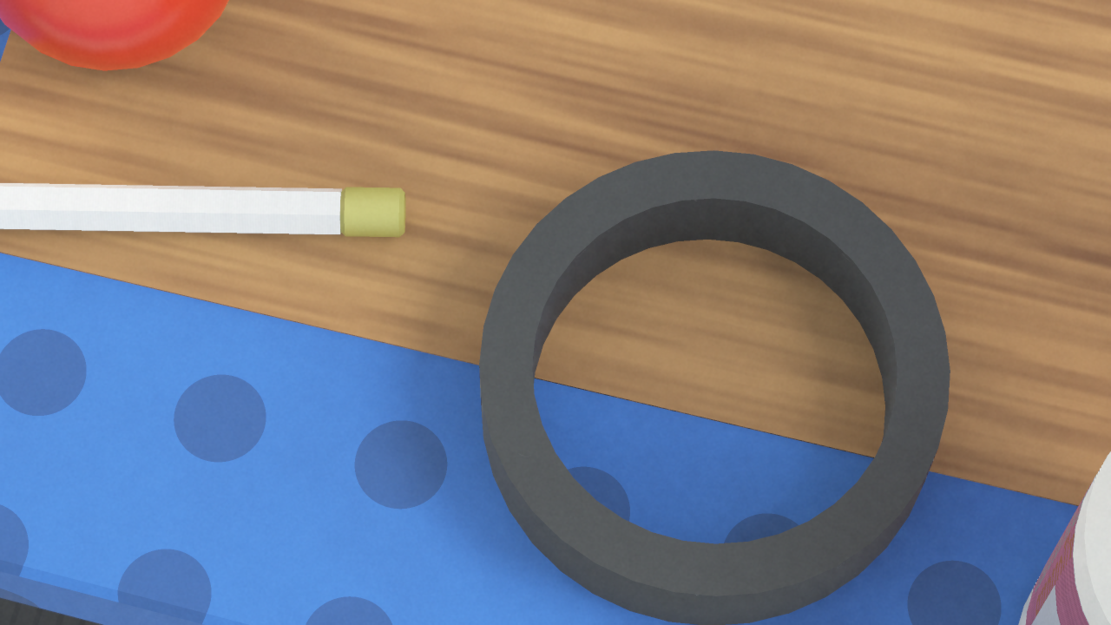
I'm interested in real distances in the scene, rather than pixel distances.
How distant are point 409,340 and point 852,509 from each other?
105 millimetres

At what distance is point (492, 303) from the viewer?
674 millimetres

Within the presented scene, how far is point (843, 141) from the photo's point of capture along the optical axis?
0.713m

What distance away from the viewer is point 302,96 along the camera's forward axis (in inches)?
28.18

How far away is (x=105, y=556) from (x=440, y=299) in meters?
0.091

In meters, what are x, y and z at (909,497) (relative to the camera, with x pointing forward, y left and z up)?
(0.660, -0.073, -0.038)

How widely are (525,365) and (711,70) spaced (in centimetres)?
9.1

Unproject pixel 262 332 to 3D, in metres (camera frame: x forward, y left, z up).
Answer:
(0.697, 0.064, -0.004)

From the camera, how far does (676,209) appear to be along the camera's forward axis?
68.6cm

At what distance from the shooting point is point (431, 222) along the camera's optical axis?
706 mm

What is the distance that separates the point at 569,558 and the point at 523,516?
1.4cm

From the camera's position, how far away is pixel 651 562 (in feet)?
2.148

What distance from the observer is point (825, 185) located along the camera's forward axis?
683 millimetres

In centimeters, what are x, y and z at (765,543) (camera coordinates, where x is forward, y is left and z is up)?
(65.6, -4.3, -4.7)

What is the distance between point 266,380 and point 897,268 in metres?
0.137

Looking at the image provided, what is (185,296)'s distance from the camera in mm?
700

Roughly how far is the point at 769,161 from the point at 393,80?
90mm

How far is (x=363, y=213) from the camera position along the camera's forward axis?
2.281ft
